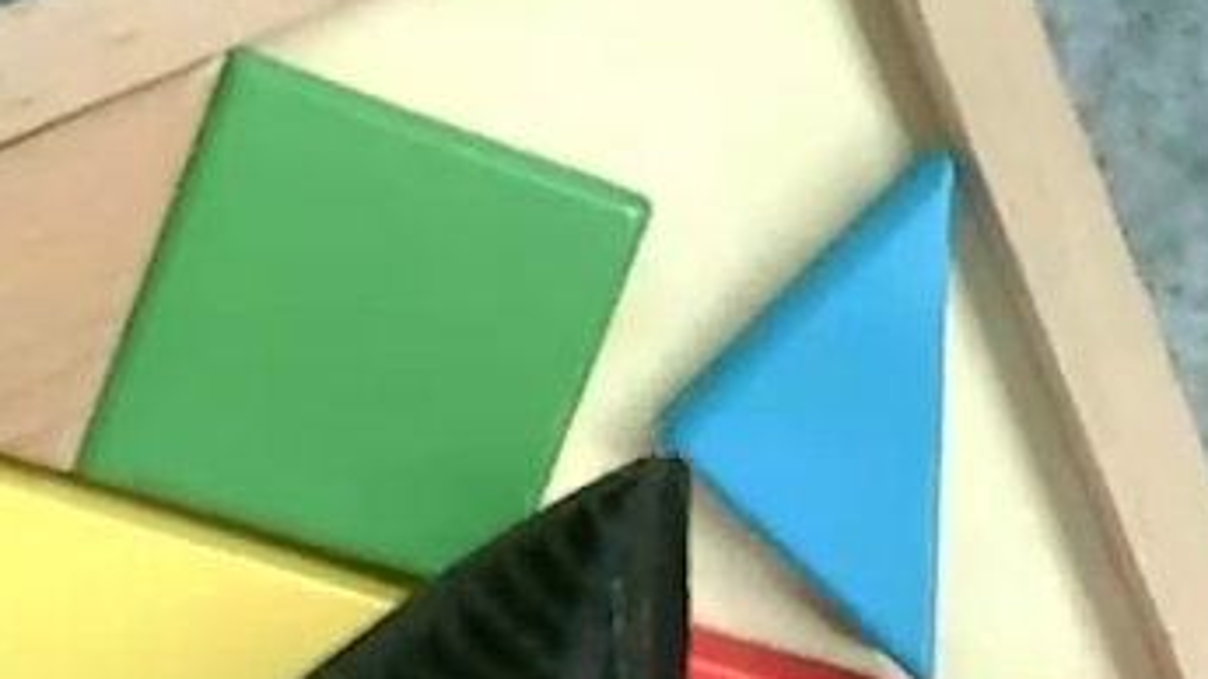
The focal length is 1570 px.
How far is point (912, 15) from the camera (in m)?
0.135
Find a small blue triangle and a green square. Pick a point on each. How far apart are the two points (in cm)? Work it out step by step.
Small blue triangle: pixel (814, 418), depth ~ 13.4 cm
Green square: pixel (379, 292), depth ~ 12.5 cm
Difference in the image plane ~ 3.6 cm
Depth difference = 13.4 - 12.5 = 0.9 cm
Distance = sqrt(difference in the image plane**2 + depth difference**2) = sqrt(3.6**2 + 0.9**2) = 3.7 cm
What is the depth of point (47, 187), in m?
0.121
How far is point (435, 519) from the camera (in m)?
0.128
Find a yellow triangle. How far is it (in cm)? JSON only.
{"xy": [22, 652], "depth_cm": 12.4}
